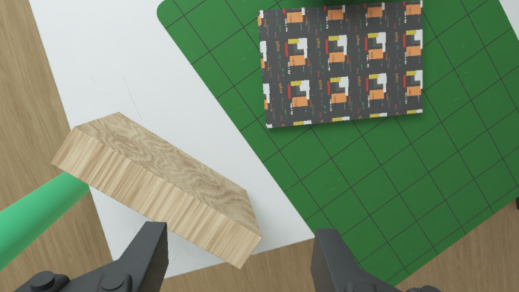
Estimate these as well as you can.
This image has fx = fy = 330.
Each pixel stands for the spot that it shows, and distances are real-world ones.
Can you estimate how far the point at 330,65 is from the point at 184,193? 9.8 inches
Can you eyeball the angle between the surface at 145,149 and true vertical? 0°
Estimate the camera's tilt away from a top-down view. 14°
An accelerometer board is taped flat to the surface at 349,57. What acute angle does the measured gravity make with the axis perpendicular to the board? 0°
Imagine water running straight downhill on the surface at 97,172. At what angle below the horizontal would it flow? 0°
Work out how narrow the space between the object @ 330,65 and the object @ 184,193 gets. 3.3 inches
